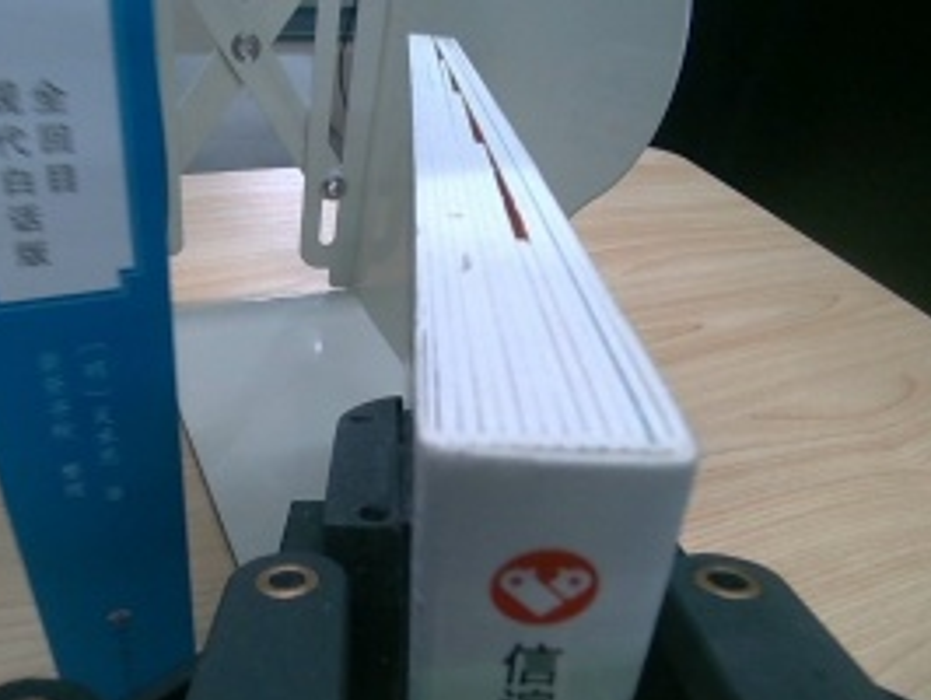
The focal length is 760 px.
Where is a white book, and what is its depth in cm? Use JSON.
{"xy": [551, 432], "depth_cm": 5.4}
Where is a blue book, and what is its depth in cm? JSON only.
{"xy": [15, 78], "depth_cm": 7.9}
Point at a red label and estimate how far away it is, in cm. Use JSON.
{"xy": [547, 579], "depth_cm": 5.9}
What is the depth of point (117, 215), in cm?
9.3
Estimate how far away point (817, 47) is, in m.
1.171
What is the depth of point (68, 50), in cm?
7.9
